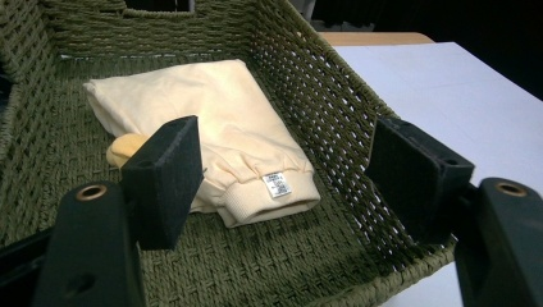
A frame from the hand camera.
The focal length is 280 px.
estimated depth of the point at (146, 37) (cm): 36.1
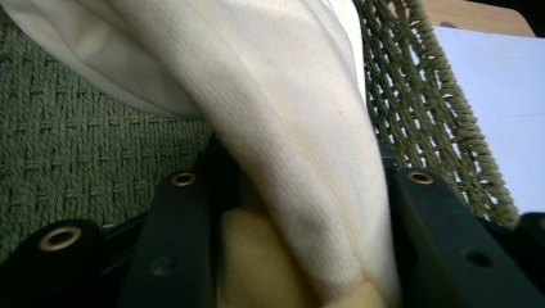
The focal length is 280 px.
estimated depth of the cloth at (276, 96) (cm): 6.4
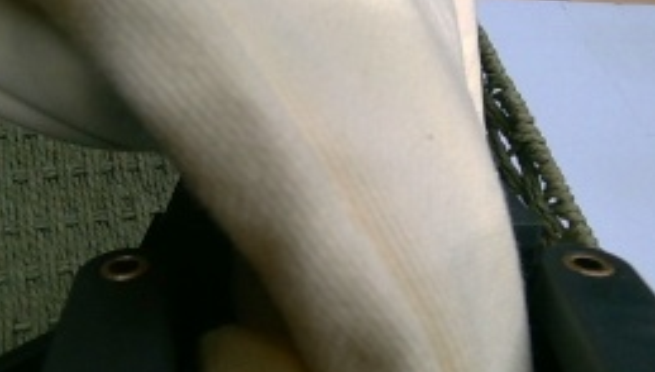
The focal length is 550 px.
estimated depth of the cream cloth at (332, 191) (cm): 6.1
